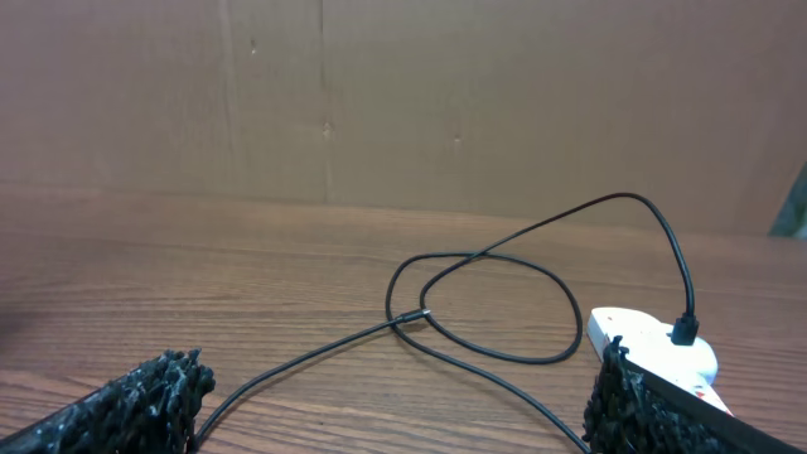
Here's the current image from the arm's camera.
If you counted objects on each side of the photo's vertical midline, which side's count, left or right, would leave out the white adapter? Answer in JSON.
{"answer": "left"}
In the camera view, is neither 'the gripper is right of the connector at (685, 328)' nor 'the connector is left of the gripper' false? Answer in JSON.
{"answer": "no"}
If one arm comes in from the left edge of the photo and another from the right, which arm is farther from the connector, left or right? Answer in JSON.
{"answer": "left"}
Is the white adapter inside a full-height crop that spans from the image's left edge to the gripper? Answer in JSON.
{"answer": "no"}
